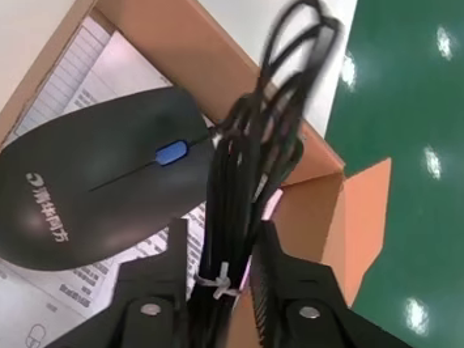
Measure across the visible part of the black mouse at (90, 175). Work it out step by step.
True span ≈ 5.9 cm
Edge pixels: (65, 115), (121, 250)
Span in the image = sqrt((121 - 65)^2 + (250 - 115)^2) = 146 px
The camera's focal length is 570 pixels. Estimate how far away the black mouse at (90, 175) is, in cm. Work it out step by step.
Distance from the camera = focal length * true span / span in the image = 570 * 5.9 / 146 = 23.0 cm
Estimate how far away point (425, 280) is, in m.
1.88
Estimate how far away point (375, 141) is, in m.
1.82
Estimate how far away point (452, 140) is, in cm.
212.1
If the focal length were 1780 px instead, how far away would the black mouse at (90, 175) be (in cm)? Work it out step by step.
Distance from the camera = focal length * true span / span in the image = 1780 * 5.9 / 146 = 71.9 cm
